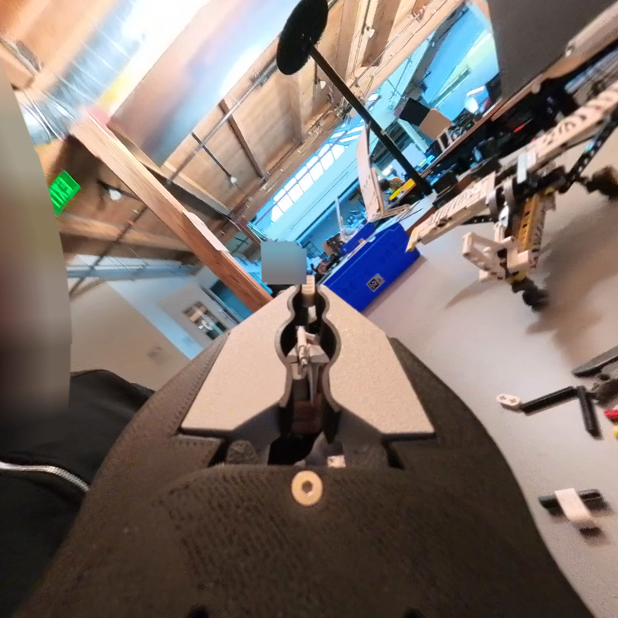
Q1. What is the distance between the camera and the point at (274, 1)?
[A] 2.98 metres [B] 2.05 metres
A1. B

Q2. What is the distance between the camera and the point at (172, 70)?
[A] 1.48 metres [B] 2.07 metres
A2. B

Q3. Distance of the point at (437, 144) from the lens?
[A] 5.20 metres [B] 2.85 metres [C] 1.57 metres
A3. B

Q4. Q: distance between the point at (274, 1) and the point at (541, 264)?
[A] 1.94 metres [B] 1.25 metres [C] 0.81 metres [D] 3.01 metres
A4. D

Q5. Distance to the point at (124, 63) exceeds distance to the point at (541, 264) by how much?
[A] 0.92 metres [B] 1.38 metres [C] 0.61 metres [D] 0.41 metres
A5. B

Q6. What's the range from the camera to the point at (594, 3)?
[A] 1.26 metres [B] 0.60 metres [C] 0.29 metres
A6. C

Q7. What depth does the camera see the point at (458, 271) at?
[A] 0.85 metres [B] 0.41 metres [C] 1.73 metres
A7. B

